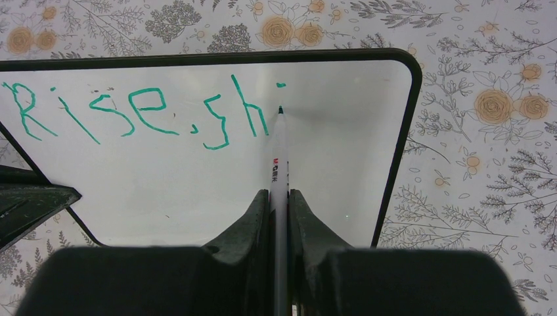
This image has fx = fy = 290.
Tell me the distance from the camera to the point at (467, 122). (in centimetres) Tell me briefly.
Maybe 31.3 cm.

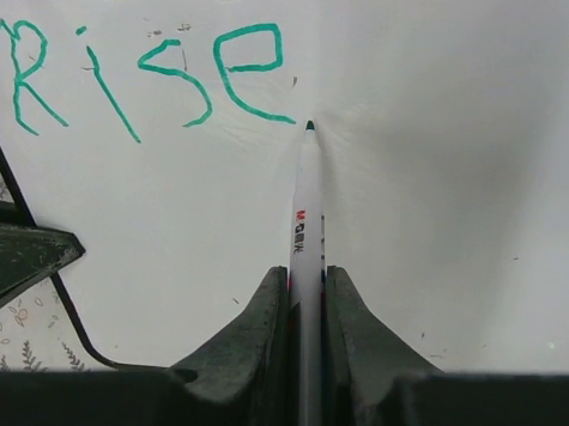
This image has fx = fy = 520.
Tell me the distance from the camera to the point at (474, 199). (in centimetres) Tell me briefly.
Maybe 19.6 cm.

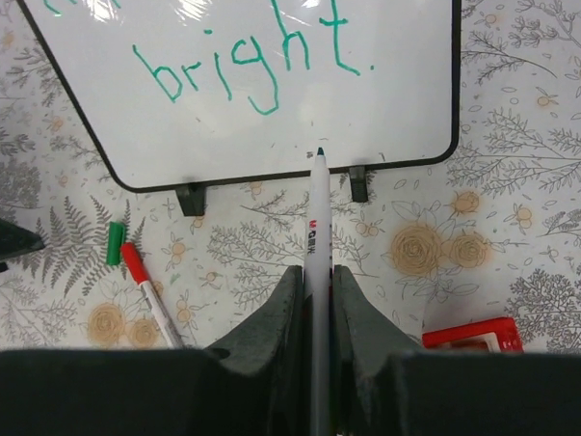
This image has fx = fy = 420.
Tell me the distance from the camera to the point at (9, 50). (in centimetres) Tell me briefly.
Maybe 50.9 cm.

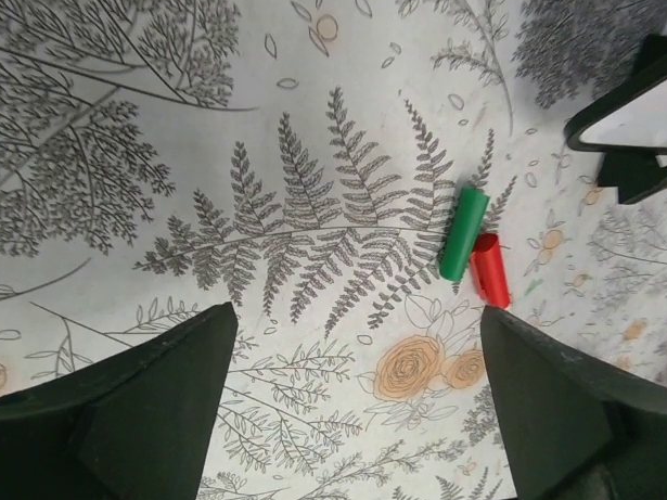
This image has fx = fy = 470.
Tell me the distance from the camera to the point at (558, 23). (in centimetres) Tell me briefly.
Maybe 18.0 cm.

